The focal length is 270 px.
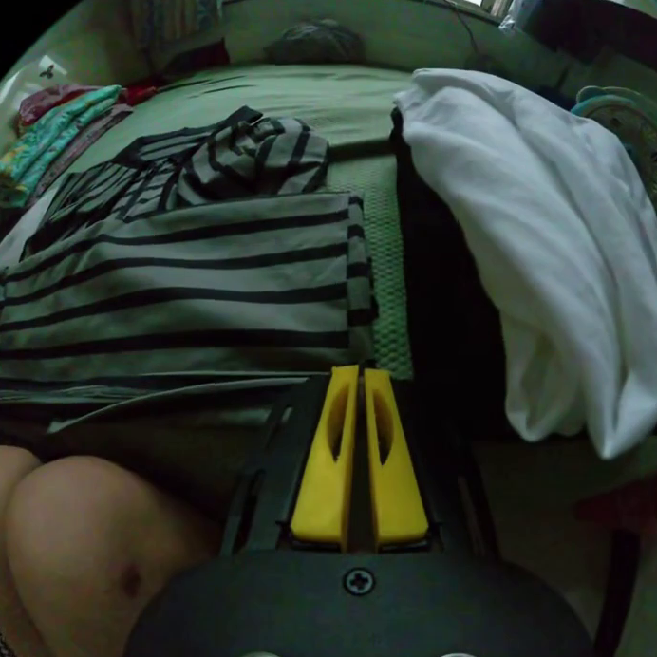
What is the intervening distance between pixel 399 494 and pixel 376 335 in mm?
115

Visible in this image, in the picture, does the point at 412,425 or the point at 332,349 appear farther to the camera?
the point at 332,349

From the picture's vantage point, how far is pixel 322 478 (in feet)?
0.22

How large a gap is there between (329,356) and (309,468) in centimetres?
8.7

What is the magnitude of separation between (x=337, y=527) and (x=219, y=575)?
3.1 cm

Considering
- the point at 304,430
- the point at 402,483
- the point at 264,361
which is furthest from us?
the point at 264,361

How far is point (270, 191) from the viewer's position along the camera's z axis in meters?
0.24

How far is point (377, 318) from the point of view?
0.17 metres

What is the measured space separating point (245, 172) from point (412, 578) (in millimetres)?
302

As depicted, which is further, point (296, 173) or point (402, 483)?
point (296, 173)

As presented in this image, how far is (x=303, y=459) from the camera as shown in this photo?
2.84 inches

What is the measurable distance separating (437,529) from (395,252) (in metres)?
0.19

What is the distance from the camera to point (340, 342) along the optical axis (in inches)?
6.10

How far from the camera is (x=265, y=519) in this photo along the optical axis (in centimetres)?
5.5

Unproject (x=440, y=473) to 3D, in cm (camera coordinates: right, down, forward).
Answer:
(3.1, 4.0, 6.2)

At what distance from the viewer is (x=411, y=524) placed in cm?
5.1

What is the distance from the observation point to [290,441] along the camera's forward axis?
3.08 inches

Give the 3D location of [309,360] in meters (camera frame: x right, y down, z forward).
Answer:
(-0.011, 0.018, 0.152)

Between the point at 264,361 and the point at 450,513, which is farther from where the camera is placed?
the point at 264,361

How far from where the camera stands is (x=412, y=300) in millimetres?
168

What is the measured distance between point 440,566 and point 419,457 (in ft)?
0.11

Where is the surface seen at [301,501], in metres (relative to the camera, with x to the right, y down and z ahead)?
(-0.009, 0.045, 0.060)

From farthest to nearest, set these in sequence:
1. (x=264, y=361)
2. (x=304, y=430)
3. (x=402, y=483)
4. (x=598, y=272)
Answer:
1. (x=264, y=361)
2. (x=304, y=430)
3. (x=402, y=483)
4. (x=598, y=272)
